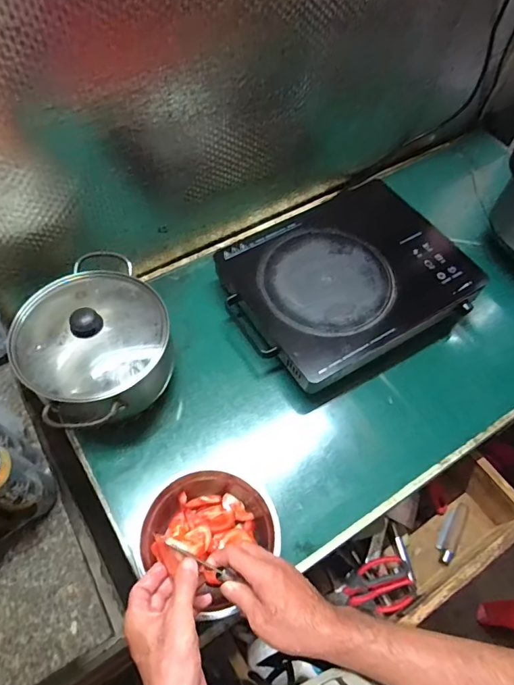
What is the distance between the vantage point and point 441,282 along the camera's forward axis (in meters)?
0.80

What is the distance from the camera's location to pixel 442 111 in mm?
1060

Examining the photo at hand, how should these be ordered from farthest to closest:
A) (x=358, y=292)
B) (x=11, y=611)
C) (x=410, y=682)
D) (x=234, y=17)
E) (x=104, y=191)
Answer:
1. (x=358, y=292)
2. (x=104, y=191)
3. (x=234, y=17)
4. (x=11, y=611)
5. (x=410, y=682)

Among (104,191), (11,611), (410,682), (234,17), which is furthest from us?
(104,191)

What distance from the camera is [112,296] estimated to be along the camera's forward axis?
0.65 metres

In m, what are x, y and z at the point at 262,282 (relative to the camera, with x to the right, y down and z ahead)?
(0.009, -0.102, 0.773)

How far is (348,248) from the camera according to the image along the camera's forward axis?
0.82m

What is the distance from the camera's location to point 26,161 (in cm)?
59.2

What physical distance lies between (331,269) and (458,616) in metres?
1.21

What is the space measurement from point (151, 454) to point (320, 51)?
72.2 cm

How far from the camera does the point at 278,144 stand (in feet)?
2.78

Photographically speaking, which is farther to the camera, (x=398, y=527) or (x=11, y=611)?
(x=398, y=527)

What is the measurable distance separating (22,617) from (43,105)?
2.173 ft

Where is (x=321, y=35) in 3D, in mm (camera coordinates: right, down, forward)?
(103, -490, 745)

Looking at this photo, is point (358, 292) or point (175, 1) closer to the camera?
point (175, 1)

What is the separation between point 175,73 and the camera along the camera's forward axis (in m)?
0.63

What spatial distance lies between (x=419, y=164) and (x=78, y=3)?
2.901ft

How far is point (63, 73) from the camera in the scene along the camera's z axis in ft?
1.79

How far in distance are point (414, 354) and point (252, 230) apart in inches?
17.41

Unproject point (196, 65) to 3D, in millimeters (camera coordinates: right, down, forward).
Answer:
(-85, -385, 643)

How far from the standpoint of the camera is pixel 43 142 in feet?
1.94

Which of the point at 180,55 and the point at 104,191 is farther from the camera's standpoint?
the point at 104,191

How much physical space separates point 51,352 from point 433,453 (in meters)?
0.65
